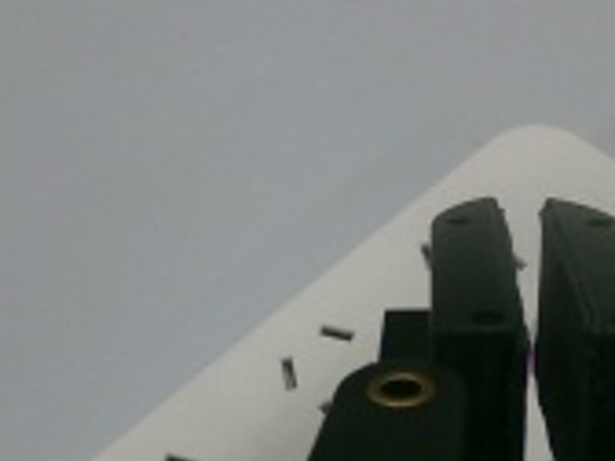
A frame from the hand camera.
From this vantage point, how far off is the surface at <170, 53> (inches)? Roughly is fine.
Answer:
11
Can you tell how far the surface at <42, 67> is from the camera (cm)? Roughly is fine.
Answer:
29
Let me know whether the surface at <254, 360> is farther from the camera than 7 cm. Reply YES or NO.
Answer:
YES
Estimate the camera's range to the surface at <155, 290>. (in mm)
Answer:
232
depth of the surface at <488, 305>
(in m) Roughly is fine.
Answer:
0.09
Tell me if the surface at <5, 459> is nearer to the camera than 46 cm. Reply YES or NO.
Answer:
YES
